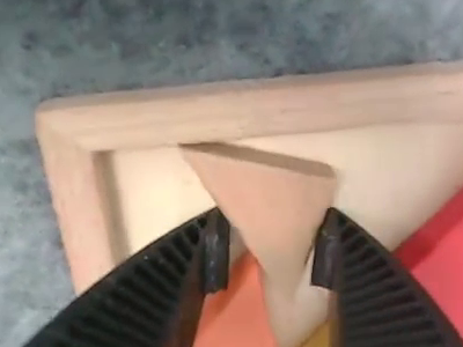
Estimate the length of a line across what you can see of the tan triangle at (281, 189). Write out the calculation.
Real size ≈ 2.3 cm
Edge pixels: (232, 223), (321, 163)
Size in the image = √((321 - 232)² + (223 - 163)²) = 107 px
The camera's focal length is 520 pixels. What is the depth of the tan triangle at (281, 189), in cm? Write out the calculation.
Distance from the camera = focal length · real size / size in the image = 520 · 2.3 / 107 = 11.2 cm
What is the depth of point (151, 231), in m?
0.118
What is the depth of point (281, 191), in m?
0.112
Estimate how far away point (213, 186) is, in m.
0.110
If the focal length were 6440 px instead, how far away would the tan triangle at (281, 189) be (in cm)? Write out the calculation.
Distance from the camera = focal length · real size / size in the image = 6440 · 2.3 / 107 = 138.4 cm
